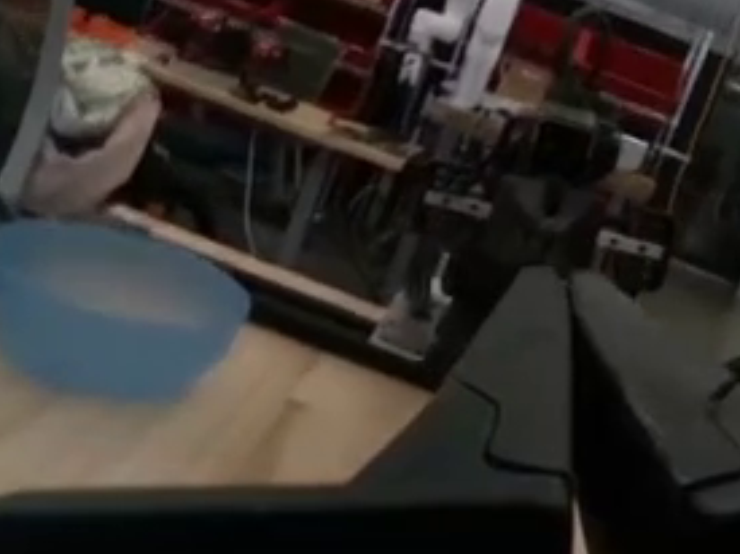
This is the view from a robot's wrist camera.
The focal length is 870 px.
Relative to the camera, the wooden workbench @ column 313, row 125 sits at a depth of two hundred eighty-five centimetres.
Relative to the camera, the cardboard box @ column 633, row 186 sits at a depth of sixty-five centimetres.
